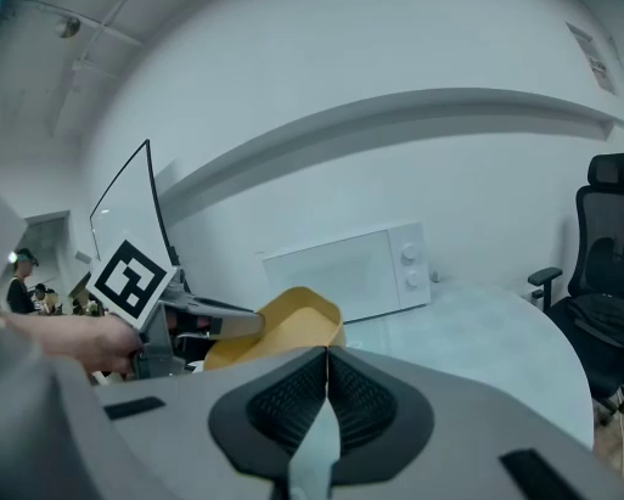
> Distance between the surface at (288,163) and the container @ (291,318) please
Roughly 783 mm in a straight line.
> For this image, determine the depth of the surface at (467,201).
Estimated at 656 mm.
> Which of the surface at (444,378) and the container @ (291,318) is at the front, depth-wise?
The surface at (444,378) is closer.
> Would you say the surface at (262,228) is behind the surface at (217,333), depth-wise, from the camera's view? Answer yes or no.
yes
> Find the distance between the surface at (262,149) and the camera.
It's 832 mm away.
